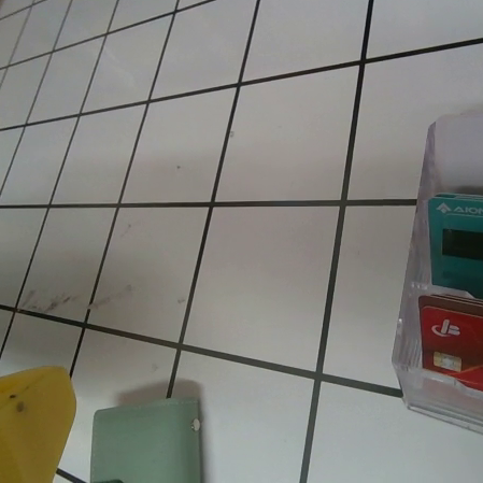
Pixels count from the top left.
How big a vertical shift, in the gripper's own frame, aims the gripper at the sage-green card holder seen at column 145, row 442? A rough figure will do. down: 6 inches
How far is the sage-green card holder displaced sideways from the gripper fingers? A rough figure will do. left: 3 inches
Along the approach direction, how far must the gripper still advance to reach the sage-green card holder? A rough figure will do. 4 inches
